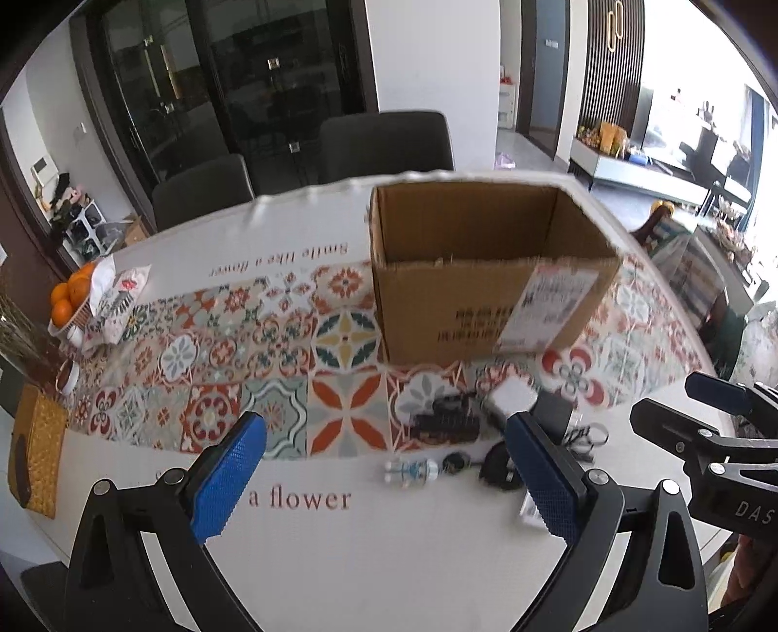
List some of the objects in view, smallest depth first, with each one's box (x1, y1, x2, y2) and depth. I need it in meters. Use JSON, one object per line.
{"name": "brown cardboard box", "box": [370, 182, 621, 365], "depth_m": 0.217}
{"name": "blue white toy figure", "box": [385, 458, 439, 489], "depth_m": 0.260}
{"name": "black plastic part", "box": [531, 389, 574, 446], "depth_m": 0.265}
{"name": "black chair", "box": [152, 154, 255, 231], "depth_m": 0.647}
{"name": "black chair", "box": [319, 111, 454, 184], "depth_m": 0.716}

